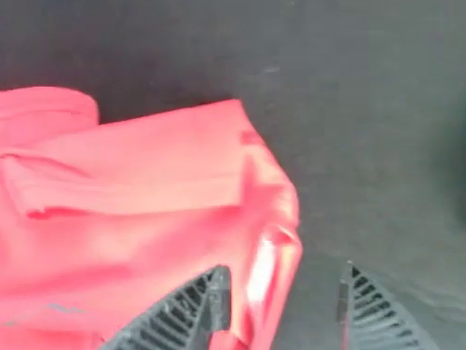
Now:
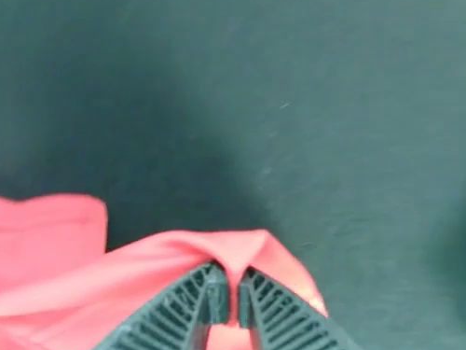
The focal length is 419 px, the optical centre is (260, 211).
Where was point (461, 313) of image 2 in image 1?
[461, 211]
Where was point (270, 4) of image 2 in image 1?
out of view
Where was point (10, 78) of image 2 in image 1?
out of view
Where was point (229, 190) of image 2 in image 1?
[226, 90]
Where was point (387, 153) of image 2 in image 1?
[387, 48]
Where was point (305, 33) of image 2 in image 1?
out of view
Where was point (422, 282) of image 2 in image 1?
[422, 180]
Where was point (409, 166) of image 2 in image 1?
[410, 61]
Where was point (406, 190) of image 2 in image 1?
[407, 87]
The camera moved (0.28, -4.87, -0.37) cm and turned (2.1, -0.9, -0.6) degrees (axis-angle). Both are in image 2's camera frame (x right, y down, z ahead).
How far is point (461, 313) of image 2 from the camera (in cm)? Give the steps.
Same point in image 1: (461, 211)
Lens distortion: small
With the camera's turn undone = (461, 211) rotated by (-2.1, 0.9, 0.6) degrees = (469, 229)
Shift in y = 229 − 313 = -84 px
Pixels from centre = 229 − 211 = 18 px
Depth = (focal length × move down − pixels from centre × move ahead) / shift = (419 × (-4.87) − 18 × (-0.37)) / (-84) = (-2040.53 − (-6.66)) / (-84) = -2033.87 / (-84) = 24.2 cm
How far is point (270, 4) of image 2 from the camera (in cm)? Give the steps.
Same point in image 1: out of view, so can't triangulate
Depth by eye ≈ 24.0 cm
